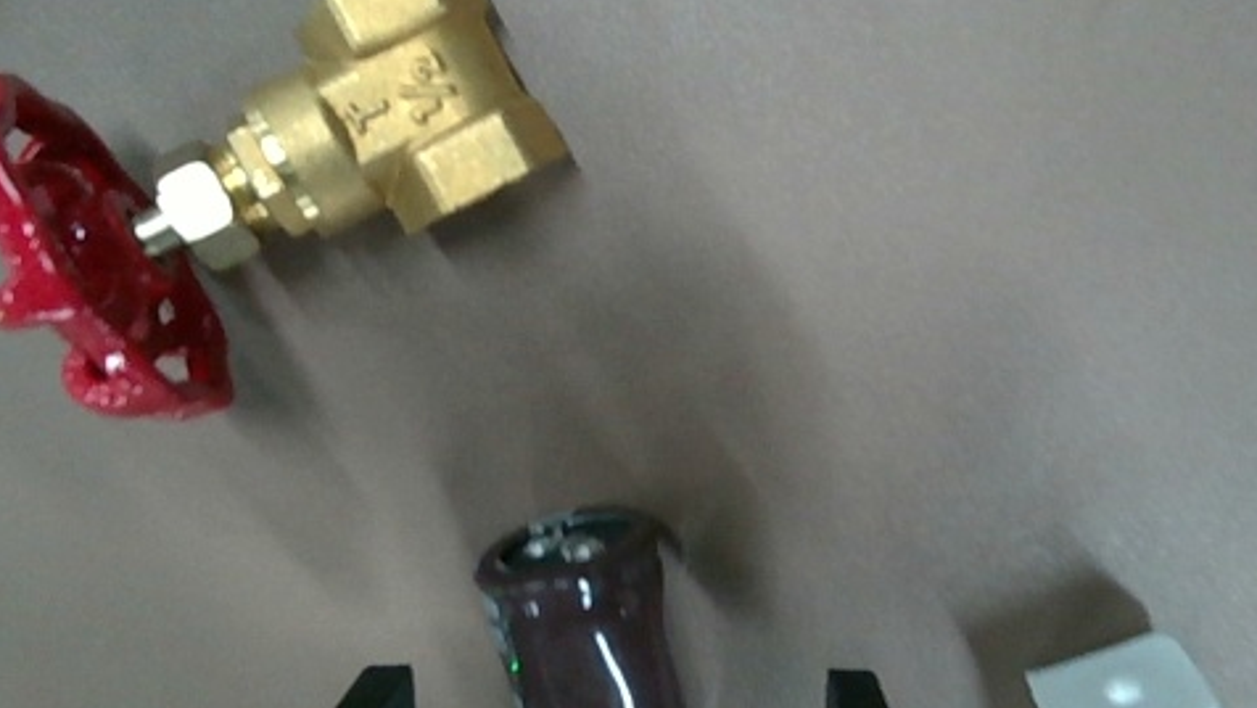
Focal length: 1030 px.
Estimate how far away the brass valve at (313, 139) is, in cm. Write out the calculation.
True span ≈ 5.7 cm
Edge pixels: (135, 232), (499, 44)
Span in the image = sqrt((499 - 135)^2 + (232 - 44)^2) = 410 px
Distance = focal length * true span / span in the image = 1030 * 5.7 / 410 = 14.3 cm
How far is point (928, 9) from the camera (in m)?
0.156
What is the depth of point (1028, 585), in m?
0.177
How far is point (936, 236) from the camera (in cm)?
16.4
